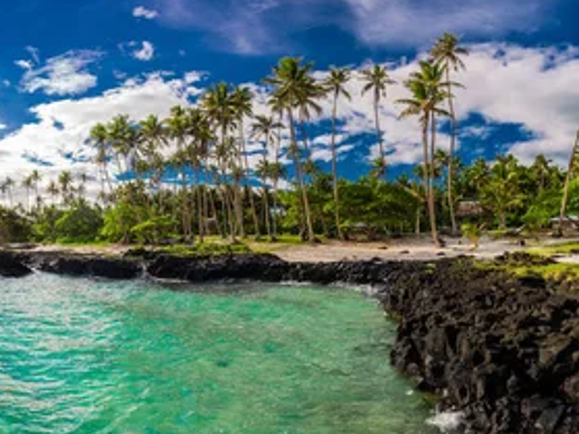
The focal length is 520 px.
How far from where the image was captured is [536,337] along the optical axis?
13.1m

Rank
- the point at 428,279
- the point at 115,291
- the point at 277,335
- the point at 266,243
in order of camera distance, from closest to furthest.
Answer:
1. the point at 277,335
2. the point at 428,279
3. the point at 115,291
4. the point at 266,243

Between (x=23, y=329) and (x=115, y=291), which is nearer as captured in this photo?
(x=23, y=329)

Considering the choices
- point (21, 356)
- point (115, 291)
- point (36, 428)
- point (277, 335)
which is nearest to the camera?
point (36, 428)

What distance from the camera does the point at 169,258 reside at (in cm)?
4082

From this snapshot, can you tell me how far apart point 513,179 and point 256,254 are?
4849cm

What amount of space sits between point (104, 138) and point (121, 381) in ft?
220

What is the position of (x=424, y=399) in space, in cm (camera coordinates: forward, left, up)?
(1214, -289, -406)

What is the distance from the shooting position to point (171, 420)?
10350 mm

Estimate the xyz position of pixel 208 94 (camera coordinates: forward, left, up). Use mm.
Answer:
(59536, 9517, 13940)

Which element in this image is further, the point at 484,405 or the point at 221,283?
the point at 221,283

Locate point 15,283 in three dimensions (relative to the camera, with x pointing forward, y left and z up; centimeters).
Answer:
(3701, 2093, -506)

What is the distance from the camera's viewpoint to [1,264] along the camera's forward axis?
1720 inches

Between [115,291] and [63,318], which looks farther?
[115,291]

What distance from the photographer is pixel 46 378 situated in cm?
1294

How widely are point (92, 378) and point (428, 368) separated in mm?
8523

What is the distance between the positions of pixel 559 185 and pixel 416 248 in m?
32.3

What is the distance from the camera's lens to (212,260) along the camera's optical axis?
40.0m

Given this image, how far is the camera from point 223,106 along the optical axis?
59.1 m

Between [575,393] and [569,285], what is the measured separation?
944 cm

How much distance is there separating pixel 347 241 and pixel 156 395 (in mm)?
51336

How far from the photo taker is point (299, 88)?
176ft

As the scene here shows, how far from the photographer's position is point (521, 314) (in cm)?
1514
